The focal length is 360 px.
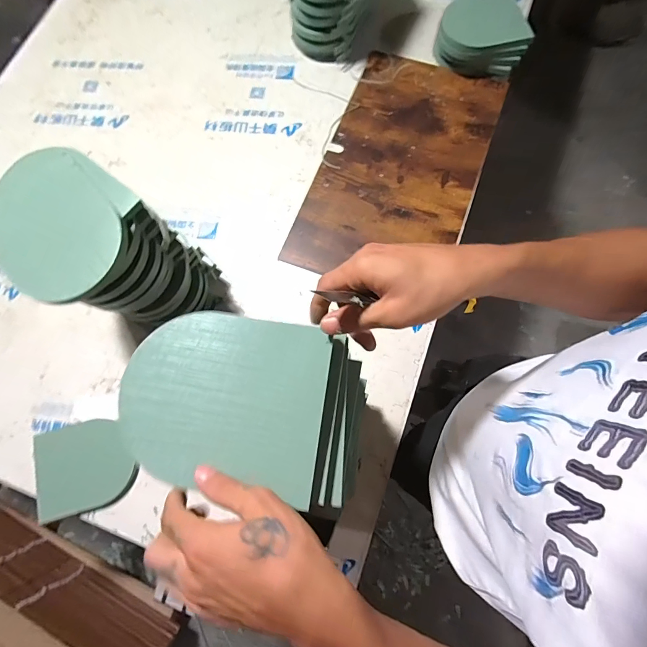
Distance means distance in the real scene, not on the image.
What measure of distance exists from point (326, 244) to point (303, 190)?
0.132 metres

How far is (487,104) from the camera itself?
2.642 feet

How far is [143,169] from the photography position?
0.781 metres

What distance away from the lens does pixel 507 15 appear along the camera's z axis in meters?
0.772

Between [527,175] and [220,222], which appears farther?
[527,175]

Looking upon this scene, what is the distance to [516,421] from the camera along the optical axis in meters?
0.312

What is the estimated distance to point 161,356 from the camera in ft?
1.019

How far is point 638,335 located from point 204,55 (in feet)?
3.308

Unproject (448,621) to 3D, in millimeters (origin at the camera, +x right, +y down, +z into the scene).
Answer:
(398, 953, 1152)

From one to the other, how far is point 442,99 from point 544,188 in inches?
53.96

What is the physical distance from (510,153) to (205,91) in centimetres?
154.8

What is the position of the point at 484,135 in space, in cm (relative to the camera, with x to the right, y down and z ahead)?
(34.9, -40.8, 78.2)

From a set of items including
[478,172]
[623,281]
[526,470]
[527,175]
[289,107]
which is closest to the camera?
[526,470]

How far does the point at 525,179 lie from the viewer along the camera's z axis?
1818mm

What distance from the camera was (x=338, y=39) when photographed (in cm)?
78.9

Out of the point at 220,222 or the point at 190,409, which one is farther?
the point at 220,222

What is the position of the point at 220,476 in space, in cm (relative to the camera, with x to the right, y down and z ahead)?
(-7.9, 11.7, 27.7)

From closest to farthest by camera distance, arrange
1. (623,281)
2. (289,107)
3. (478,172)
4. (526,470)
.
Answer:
(526,470) → (623,281) → (478,172) → (289,107)

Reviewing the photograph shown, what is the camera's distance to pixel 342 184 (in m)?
0.747

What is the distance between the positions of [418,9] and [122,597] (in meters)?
1.800

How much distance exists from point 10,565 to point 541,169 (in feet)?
8.287

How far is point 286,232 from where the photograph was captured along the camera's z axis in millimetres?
731

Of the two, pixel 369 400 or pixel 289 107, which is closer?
pixel 369 400
